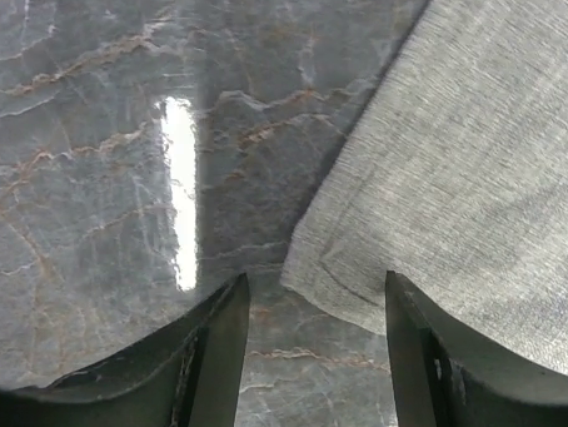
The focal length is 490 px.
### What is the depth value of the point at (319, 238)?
~148 mm.

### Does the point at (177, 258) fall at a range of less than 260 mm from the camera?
Yes.

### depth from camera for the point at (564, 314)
~156 mm.

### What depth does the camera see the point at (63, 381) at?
~77 mm.

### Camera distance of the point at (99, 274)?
~152 mm.

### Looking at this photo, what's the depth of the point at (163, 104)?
~137 mm.

